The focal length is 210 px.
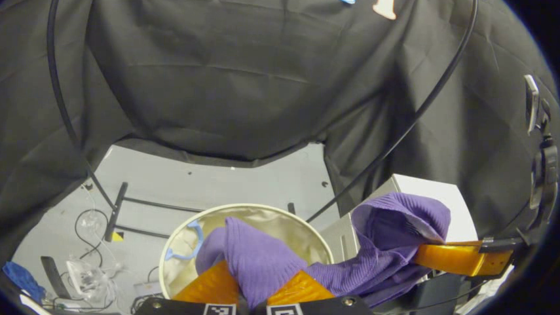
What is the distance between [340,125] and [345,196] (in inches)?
20.81

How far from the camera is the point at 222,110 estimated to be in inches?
36.10

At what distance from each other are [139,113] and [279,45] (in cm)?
74.2

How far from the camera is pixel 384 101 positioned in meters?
1.12

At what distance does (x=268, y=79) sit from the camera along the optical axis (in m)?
0.89

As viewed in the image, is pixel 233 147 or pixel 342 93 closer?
pixel 233 147

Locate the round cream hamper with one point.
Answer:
(287,221)

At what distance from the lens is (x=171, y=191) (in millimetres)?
769

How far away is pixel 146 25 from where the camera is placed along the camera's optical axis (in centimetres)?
54.7

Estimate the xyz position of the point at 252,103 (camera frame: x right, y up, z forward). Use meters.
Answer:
(-0.124, 0.288, 0.939)

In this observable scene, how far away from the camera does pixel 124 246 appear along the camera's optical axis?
1.725ft

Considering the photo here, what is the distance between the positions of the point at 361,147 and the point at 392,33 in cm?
82.0

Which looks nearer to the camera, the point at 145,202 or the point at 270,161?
the point at 145,202

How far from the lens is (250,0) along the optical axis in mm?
618

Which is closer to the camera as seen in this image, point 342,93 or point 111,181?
point 111,181

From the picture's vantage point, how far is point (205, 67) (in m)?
0.76

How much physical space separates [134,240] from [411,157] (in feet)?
4.15

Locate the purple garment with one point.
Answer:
[257,260]

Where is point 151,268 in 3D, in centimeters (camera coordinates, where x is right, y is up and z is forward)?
(-41.7, -44.8, 51.8)
